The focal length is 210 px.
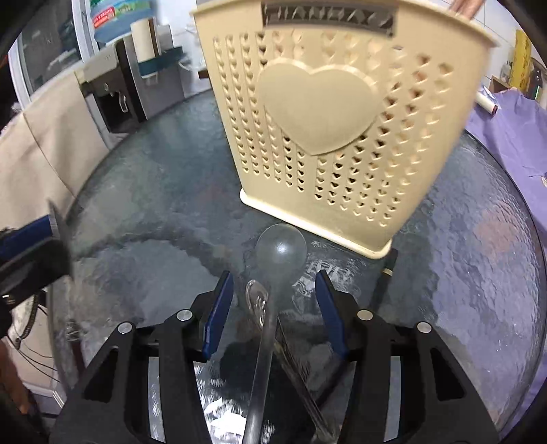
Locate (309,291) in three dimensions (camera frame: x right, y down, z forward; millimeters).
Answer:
(25, 48, 136)

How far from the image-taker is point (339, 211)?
0.439 ft

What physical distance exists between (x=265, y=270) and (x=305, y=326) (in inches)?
1.94

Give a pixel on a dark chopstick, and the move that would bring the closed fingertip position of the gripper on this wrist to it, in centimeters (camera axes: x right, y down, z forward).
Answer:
[384,279], offset (8.1, 0.7, 0.6)

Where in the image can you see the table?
(143,191)

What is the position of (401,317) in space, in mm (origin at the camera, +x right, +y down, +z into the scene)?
(90, 68, 116)

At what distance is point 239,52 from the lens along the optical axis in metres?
0.078

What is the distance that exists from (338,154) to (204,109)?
0.333 metres

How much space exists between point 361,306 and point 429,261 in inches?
3.01

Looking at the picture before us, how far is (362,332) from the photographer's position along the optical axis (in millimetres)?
68

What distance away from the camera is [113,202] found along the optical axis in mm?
205

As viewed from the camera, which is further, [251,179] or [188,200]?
[188,200]

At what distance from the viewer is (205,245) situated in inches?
6.43

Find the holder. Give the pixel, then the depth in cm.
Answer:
(338, 119), 8.5 cm

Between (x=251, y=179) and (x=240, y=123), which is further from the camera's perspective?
(x=251, y=179)

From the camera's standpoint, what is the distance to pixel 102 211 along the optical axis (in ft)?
0.649

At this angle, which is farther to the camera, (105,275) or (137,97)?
(137,97)

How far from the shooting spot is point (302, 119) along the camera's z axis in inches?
3.73

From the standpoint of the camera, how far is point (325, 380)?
9.8 cm

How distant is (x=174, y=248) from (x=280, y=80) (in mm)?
147
